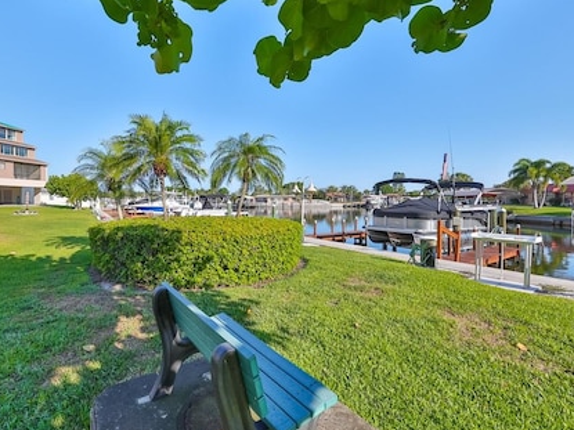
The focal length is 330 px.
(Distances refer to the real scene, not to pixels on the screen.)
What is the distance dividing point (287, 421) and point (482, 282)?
660cm

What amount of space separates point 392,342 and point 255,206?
24.4m

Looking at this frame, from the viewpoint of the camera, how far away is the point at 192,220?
21.5ft

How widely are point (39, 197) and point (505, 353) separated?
57.4 m

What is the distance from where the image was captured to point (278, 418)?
1668 millimetres

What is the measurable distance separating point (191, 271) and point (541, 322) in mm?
4809

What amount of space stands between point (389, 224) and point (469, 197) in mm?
7274

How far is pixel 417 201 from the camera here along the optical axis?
16741mm

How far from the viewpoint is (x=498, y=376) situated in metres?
3.21

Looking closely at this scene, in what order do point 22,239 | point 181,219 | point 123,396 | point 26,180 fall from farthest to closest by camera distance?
1. point 26,180
2. point 22,239
3. point 181,219
4. point 123,396

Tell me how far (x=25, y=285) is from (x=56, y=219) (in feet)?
56.1

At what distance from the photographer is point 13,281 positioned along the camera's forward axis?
5564mm

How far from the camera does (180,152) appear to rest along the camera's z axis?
529 inches

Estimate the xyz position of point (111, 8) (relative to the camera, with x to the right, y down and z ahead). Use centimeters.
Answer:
(-44, -51, 77)

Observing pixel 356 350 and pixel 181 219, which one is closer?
pixel 356 350

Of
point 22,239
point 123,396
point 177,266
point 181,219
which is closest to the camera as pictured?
point 123,396

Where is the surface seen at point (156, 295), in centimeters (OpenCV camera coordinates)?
(-93, 56, 229)

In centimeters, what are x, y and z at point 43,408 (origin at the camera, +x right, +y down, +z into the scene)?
(-181, 142, 233)

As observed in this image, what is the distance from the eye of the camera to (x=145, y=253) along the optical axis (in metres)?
5.33

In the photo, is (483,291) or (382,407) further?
(483,291)

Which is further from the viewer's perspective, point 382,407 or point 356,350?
point 356,350

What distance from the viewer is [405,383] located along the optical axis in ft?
9.84

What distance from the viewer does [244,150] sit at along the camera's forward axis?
54.6 feet
